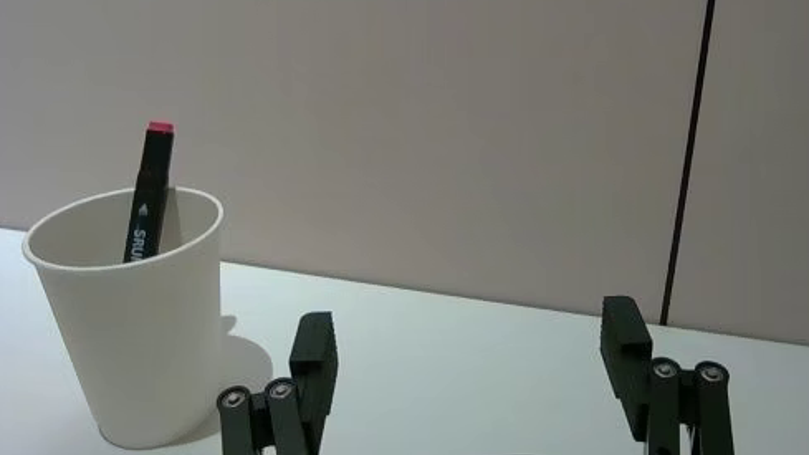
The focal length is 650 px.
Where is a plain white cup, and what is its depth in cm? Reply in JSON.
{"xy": [138, 323], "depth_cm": 29.8}
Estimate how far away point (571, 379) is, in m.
0.383
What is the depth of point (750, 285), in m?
0.406
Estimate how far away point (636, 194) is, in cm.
40.2
